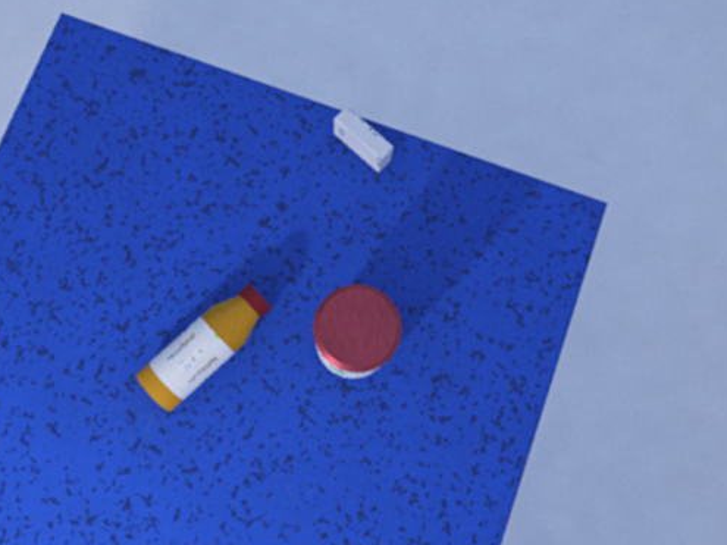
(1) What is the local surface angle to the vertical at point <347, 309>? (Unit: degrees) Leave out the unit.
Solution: 90
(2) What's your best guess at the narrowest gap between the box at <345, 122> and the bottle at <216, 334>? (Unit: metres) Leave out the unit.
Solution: 0.160
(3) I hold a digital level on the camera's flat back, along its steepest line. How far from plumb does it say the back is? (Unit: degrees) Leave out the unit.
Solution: 79
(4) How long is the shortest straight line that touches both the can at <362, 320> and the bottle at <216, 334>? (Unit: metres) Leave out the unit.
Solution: 0.044
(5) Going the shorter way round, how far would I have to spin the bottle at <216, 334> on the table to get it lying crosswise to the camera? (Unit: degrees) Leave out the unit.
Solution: 43
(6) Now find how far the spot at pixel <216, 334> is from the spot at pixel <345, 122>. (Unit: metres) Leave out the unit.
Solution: 0.220
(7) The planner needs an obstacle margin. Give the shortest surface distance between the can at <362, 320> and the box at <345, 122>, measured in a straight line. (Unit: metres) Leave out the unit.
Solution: 0.127
